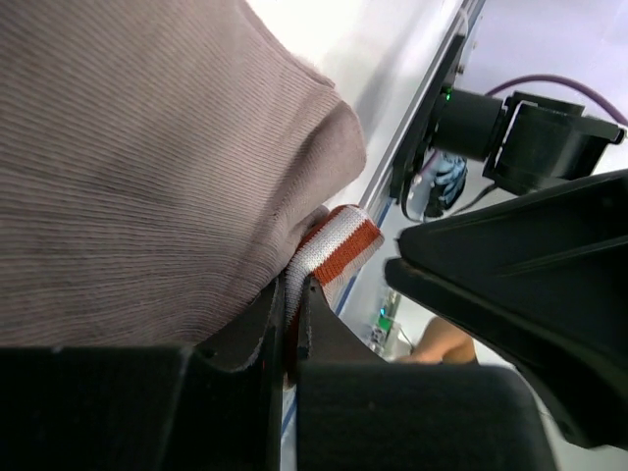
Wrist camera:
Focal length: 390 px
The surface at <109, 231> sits 3 inches from the camera.
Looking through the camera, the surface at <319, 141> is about 5 inches away.
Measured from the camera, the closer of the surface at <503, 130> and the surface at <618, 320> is the surface at <618, 320>.
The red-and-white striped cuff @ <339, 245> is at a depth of 6 inches.
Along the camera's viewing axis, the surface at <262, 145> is 4 inches out.
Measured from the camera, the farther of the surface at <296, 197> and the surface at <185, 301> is the surface at <296, 197>.
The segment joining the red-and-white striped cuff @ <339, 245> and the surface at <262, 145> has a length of 2 inches.
